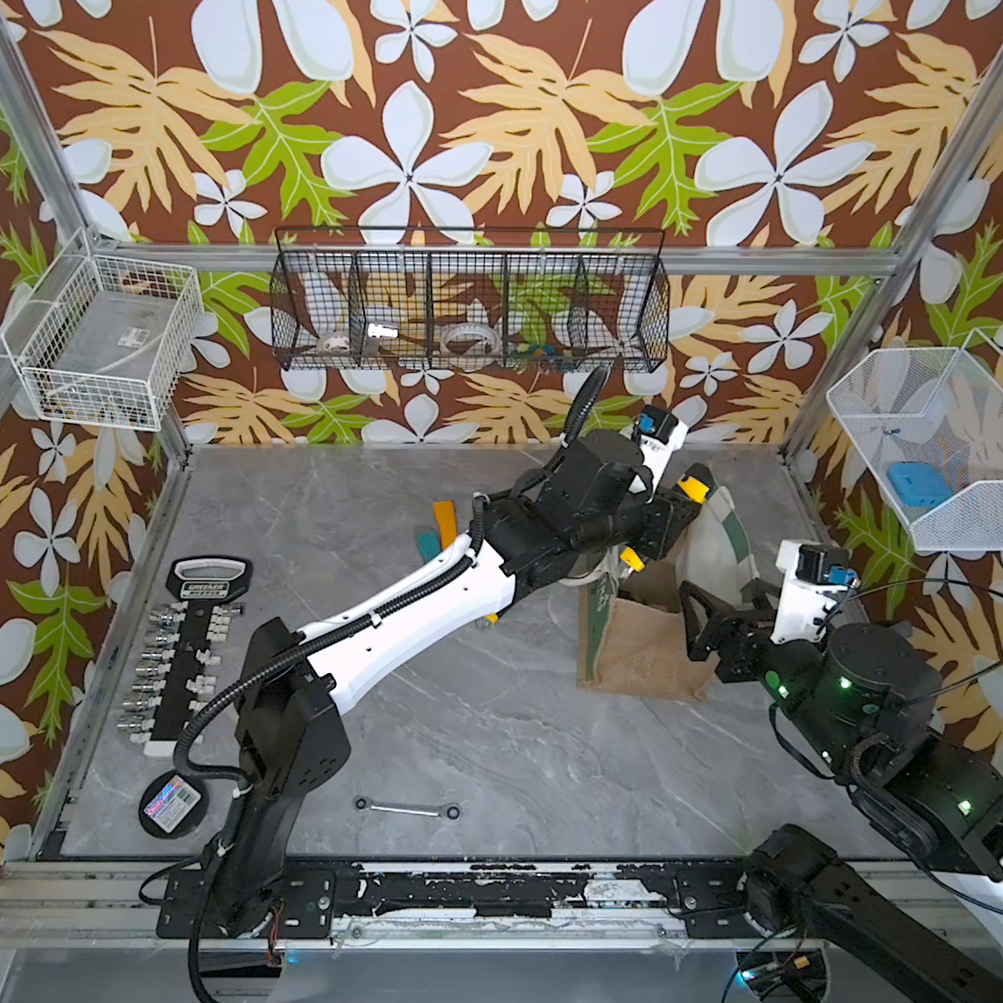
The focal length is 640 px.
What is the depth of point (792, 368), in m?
1.126
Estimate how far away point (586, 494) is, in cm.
55.6
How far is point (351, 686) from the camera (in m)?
0.481
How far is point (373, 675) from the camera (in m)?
0.492
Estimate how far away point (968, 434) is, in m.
0.837
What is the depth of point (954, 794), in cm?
44.9
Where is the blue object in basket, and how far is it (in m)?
(918, 485), 0.818 m
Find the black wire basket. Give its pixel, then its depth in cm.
(522, 298), 97.9 cm
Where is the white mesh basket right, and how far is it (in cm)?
(967, 452), 83.3 cm
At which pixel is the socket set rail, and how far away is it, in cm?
(198, 587), 101.3 cm
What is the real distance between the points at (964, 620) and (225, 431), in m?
1.220
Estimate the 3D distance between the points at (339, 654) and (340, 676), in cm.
1.8
